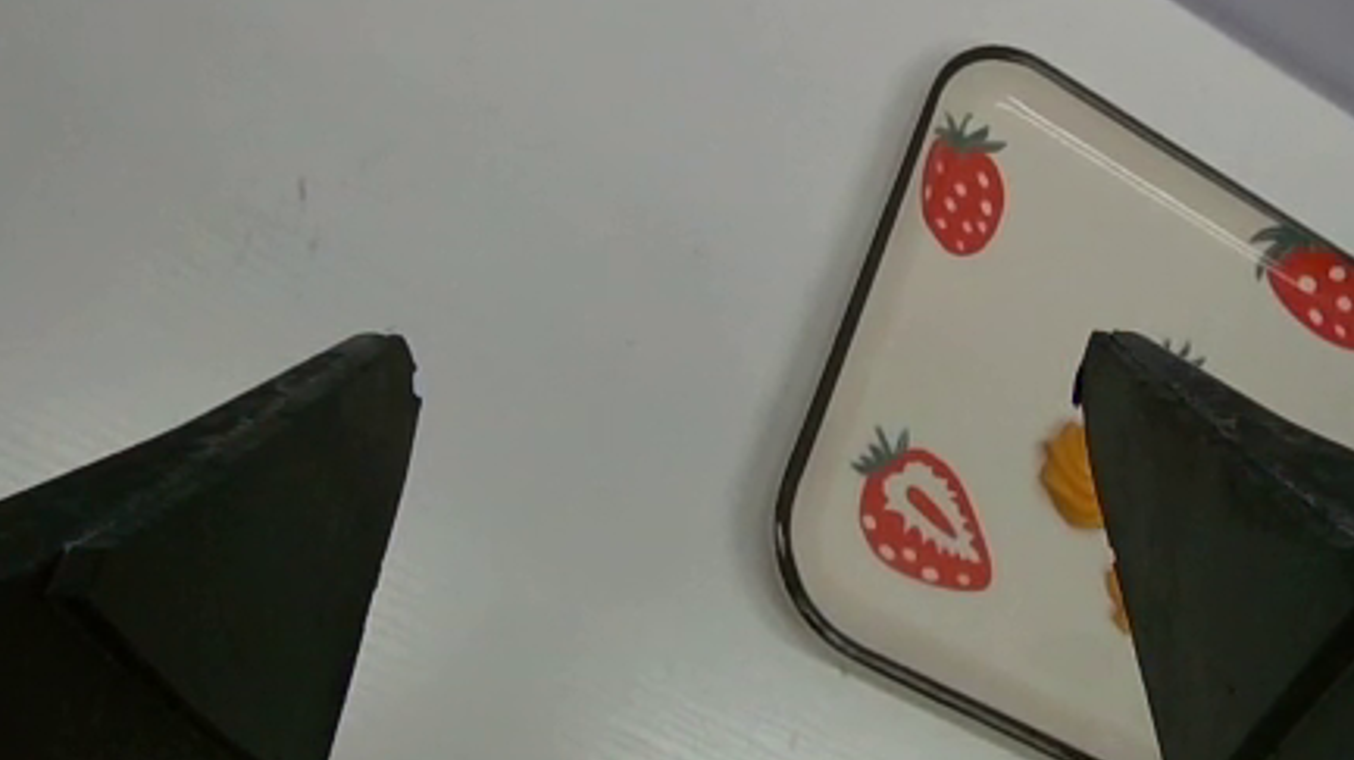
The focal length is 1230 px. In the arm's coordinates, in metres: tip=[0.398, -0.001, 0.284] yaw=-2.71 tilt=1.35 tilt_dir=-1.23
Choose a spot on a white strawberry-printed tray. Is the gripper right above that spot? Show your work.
White strawberry-printed tray: at (942, 533)
Going straight down, the gripper lands at: (426, 617)
Error right in the picture: about 0.178 m
Error up in the picture: about 0.038 m
Picture right, in the arm's axes = (cos(yaw), sin(yaw)) = (cos(-2.71), sin(-2.71)) = (-0.908, -0.418)
Picture up, in the arm's axes = (-sin(yaw), cos(yaw)) = (0.418, -0.908)
Move = error right * picture right + error up * picture up = 0.178 * (-0.908, -0.418) + 0.038 * (0.418, -0.908) = (-0.146, -0.109) m
New position = tip + move = (0.398, -0.001) + (-0.146, -0.109) = (0.252, -0.110) m
Length of the move = sqrt((-0.146)^2 + (-0.109)^2) = 0.182 m
Lined up (within 0.02 m)? 0.182 >= 0.02, so no
